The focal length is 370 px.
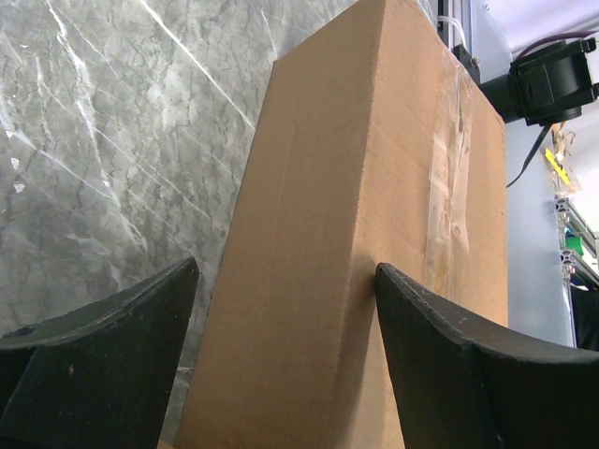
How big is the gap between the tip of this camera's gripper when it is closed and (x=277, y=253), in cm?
3.1

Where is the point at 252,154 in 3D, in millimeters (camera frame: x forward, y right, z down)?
(244, -31, -48)

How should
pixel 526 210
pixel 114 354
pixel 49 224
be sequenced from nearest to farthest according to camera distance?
pixel 114 354 → pixel 49 224 → pixel 526 210

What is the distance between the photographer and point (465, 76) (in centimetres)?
24.9

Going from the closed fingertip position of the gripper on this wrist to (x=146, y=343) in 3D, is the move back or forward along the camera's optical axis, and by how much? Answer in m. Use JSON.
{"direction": "back", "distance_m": 0.046}

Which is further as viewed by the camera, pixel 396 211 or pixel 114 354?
pixel 396 211

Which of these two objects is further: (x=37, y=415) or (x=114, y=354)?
(x=114, y=354)

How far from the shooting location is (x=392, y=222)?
16.6cm

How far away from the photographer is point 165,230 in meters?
0.201

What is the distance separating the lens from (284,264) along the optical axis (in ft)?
0.565

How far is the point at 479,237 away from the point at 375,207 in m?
0.108

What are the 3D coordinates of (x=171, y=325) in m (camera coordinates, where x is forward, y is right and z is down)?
(0.122, -0.042, 0.033)

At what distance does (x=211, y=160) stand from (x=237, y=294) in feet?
0.284

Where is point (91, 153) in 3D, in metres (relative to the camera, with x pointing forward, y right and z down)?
(0.180, -0.103, -0.036)

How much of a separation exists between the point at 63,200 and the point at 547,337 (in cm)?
74.8

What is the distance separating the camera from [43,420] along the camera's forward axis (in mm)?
66

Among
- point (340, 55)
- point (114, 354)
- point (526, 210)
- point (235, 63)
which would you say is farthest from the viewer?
point (526, 210)

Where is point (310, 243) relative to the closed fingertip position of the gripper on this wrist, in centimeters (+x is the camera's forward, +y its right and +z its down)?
(1.4, 1.1, -1.0)

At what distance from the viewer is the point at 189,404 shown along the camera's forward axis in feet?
0.616

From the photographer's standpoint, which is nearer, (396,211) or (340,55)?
(396,211)

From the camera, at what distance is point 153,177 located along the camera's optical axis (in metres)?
0.201

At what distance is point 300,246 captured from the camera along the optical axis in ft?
0.549

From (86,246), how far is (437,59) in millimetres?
223

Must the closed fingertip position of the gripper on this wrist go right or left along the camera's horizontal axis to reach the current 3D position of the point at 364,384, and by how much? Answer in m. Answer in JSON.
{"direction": "right", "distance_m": 0.031}

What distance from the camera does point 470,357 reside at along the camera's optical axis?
0.217 ft

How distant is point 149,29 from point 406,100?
153 millimetres

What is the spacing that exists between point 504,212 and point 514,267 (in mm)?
364
